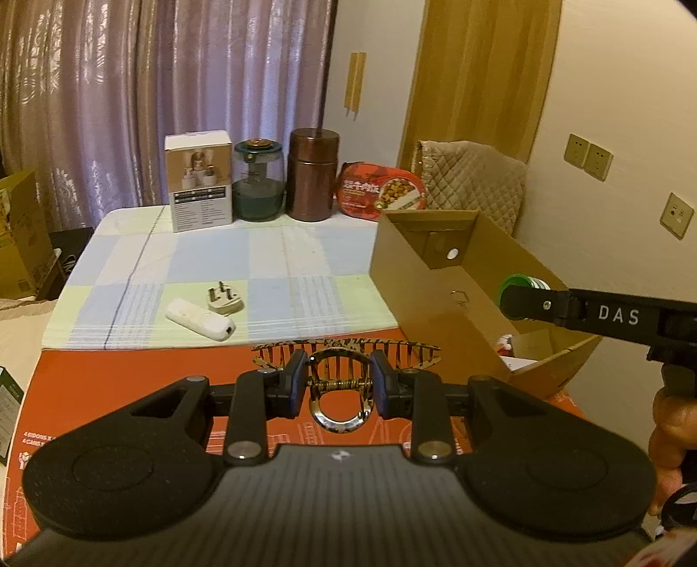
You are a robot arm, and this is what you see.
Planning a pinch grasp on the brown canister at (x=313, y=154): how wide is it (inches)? 4.1in wide.
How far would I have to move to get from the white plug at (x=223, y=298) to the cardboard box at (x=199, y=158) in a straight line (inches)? Somewhere around 11.5in.
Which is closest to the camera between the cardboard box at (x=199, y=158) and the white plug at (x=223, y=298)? The white plug is the nearer one.
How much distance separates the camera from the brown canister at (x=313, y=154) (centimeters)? The depth is 64.9cm.
